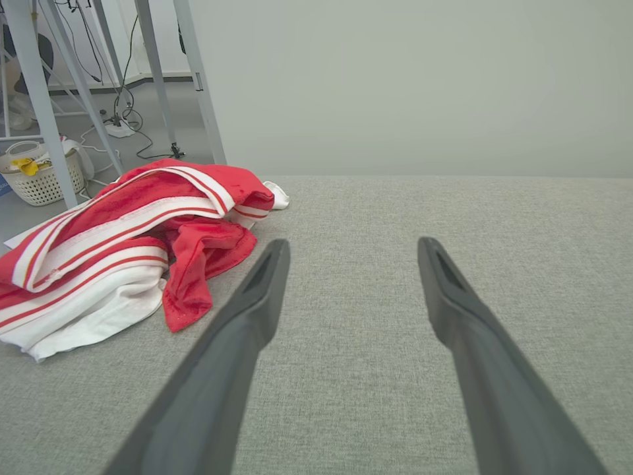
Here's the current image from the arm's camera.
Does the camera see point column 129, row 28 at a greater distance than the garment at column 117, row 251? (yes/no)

Yes.

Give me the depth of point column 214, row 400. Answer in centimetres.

Roughly 6.4 centimetres.

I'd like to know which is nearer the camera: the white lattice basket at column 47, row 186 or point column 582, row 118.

Point column 582, row 118.

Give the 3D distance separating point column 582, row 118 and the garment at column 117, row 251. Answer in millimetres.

Roughly 695 millimetres.

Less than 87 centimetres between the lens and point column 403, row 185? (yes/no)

Yes.

